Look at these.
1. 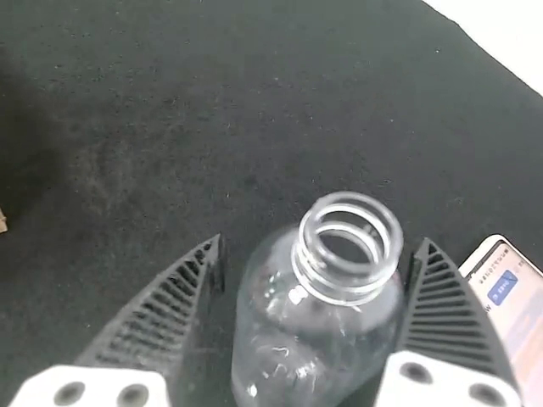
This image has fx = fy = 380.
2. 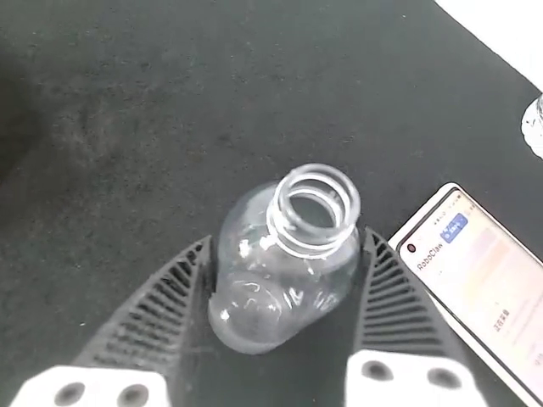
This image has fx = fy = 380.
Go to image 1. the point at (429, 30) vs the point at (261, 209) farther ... The point at (429, 30)
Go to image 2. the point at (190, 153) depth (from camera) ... 217mm
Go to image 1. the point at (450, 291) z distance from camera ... 101mm
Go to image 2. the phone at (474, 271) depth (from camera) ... 221mm
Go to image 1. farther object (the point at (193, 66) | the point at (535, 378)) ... The point at (193, 66)
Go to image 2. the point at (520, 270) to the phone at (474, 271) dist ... 31mm
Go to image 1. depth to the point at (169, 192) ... 199mm
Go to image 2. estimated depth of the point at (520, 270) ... 228mm
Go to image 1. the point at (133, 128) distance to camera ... 216mm
